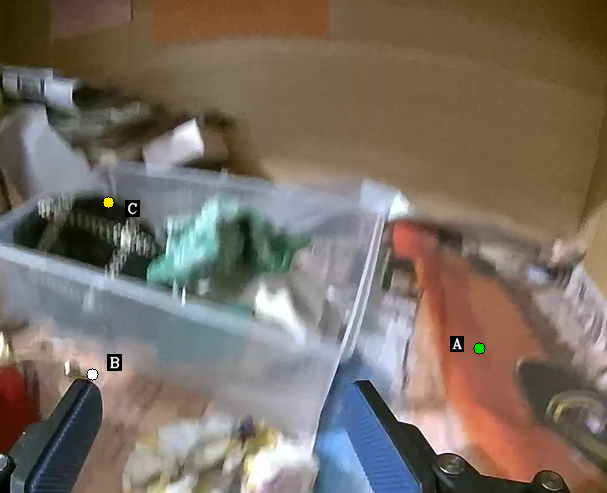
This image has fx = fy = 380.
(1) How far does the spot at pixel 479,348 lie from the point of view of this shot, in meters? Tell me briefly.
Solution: 0.262 m.
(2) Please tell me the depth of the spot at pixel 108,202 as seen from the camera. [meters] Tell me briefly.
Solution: Depth: 0.215 m.
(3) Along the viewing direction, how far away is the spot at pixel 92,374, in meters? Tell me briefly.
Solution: Estimated at 0.204 m.
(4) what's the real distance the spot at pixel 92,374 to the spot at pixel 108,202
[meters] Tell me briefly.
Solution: Straight line: 0.112 m.
